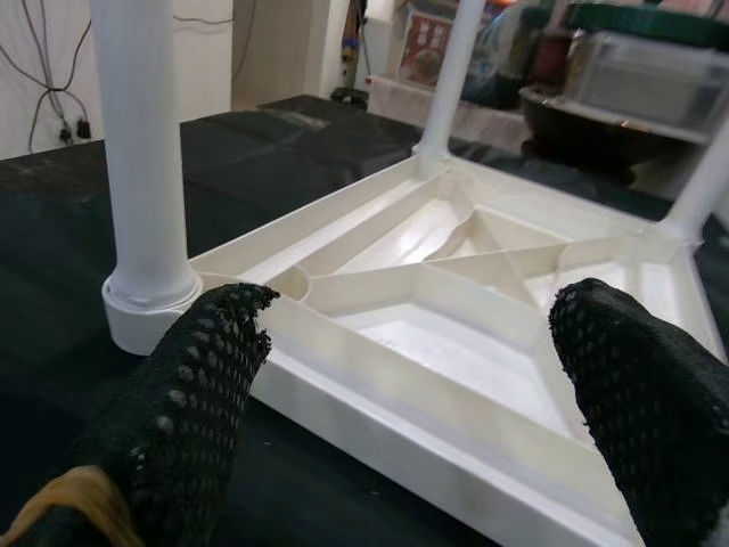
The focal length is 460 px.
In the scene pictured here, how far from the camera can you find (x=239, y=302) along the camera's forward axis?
0.090 m

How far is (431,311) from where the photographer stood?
0.339m

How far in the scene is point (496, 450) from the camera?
21.0cm

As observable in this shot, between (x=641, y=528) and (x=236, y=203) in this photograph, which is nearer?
(x=641, y=528)

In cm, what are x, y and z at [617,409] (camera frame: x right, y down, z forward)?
(4.2, 2.3, 7.7)

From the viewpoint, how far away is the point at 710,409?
6.1 cm

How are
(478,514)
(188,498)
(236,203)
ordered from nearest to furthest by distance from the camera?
(188,498) < (478,514) < (236,203)

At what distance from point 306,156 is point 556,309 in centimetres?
59.9

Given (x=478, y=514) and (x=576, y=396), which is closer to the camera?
(x=576, y=396)

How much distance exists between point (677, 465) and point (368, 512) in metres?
0.176

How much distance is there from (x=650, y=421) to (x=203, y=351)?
69 mm

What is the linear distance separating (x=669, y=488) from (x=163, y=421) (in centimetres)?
7.0

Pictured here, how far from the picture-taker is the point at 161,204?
0.764ft

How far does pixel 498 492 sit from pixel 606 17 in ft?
3.402

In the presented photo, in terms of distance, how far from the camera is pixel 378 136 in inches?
32.89

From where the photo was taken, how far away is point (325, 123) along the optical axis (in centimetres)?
83.2

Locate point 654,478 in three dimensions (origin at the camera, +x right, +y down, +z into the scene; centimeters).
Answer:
(4.3, 3.1, 6.8)

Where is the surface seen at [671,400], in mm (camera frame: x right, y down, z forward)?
(44, 19, 66)

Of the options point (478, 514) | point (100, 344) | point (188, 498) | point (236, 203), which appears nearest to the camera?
point (188, 498)

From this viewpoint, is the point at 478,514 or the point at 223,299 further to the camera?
the point at 478,514

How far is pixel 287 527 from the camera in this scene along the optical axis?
8.07 inches

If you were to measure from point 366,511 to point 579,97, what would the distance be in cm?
100.2

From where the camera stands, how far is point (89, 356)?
271mm
